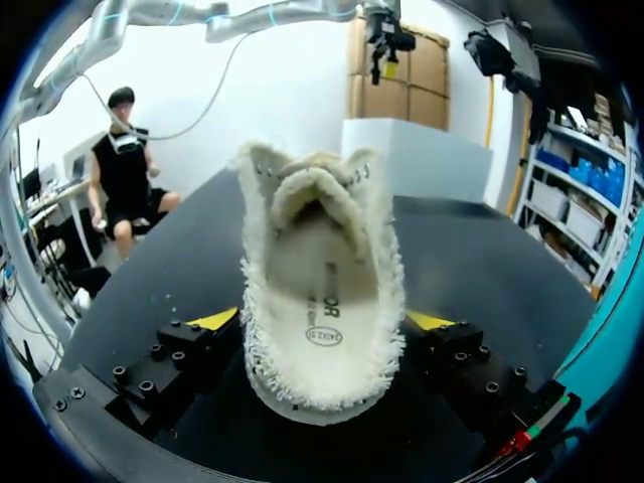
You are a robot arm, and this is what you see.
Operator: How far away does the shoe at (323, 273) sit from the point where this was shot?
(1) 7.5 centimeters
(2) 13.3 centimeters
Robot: 2
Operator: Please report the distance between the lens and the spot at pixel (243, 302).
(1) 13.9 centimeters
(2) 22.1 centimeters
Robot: 1
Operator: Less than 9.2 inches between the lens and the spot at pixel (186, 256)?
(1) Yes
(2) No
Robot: 1
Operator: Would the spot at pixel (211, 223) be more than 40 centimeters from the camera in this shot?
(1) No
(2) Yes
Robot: 1
